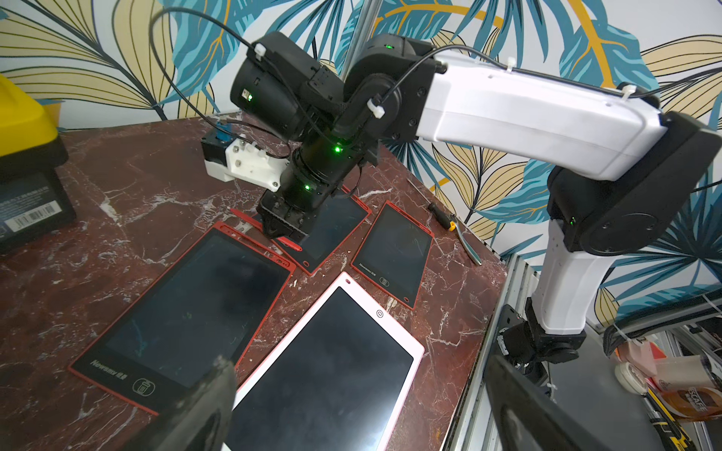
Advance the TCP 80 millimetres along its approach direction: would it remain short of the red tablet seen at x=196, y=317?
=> yes
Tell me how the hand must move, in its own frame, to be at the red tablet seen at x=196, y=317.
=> left by 21.0 centimetres, down by 15.7 centimetres and forward by 17.6 centimetres
